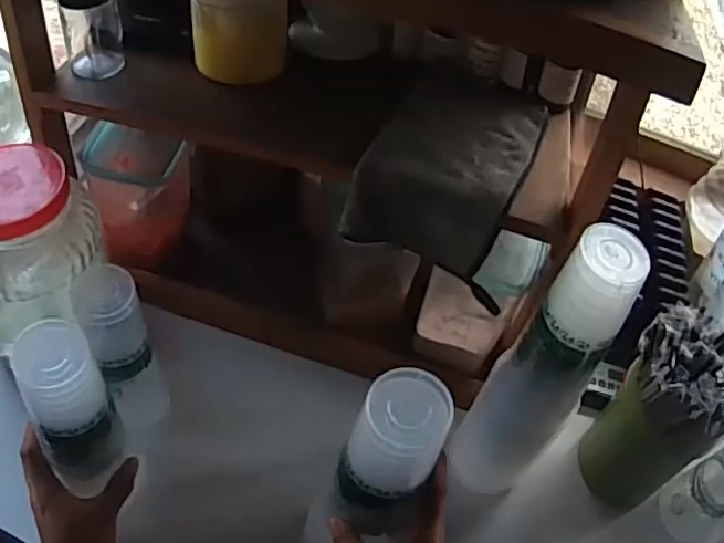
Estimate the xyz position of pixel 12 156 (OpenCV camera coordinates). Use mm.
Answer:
(-321, -109, 566)

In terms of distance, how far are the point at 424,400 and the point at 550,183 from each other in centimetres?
25.8

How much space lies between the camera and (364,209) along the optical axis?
0.573 metres

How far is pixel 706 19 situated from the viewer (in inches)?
171.28

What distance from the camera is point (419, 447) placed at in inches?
17.03

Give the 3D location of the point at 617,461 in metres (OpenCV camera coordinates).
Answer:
(0.272, 0.190, 0.649)

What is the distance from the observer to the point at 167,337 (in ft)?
2.357

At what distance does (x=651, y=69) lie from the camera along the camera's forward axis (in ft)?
1.398

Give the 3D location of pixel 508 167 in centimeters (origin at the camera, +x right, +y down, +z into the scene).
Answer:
(13.0, -8.7, 58.2)

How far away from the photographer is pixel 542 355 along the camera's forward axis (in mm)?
533

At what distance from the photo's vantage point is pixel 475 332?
0.710 m

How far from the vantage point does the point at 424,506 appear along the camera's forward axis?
0.498m

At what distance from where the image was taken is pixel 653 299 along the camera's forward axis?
735 millimetres
